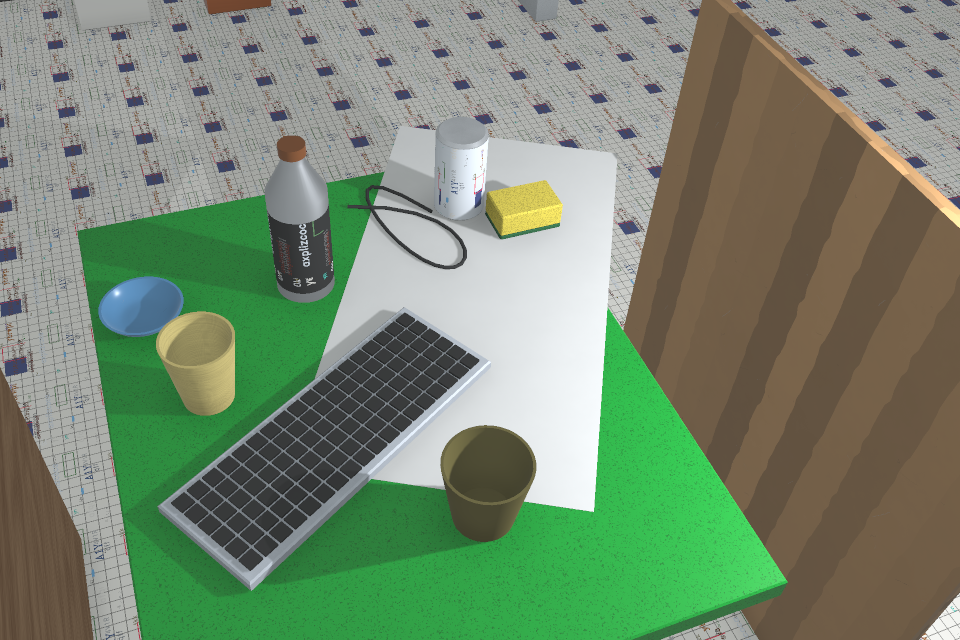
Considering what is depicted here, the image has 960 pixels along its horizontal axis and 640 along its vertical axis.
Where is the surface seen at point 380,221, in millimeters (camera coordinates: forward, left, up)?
(1244, 129, 127)

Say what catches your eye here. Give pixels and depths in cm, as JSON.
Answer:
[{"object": "cup", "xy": [196, 349], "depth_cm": 102.7}, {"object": "bottle", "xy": [299, 225], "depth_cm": 105.6}]

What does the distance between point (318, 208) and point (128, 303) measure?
10.32 inches

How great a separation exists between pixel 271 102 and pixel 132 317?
5.231 ft

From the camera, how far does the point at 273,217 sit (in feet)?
3.474

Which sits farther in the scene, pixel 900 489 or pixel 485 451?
pixel 900 489

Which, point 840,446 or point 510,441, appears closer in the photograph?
point 510,441

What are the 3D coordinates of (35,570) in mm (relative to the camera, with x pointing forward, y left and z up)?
(1238, 572, -322)

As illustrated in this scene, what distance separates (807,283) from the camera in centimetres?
125.7

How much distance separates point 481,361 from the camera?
107.6cm

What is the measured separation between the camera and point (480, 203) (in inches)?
49.38

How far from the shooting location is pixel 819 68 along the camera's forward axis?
2.854 m

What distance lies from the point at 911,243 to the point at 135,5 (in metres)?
2.404

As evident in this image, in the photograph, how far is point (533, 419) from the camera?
1042 millimetres

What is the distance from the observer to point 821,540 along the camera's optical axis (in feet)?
4.471

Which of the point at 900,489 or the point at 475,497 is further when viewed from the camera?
the point at 900,489

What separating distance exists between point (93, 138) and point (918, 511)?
6.857 ft

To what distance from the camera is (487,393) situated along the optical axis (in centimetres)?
106.3
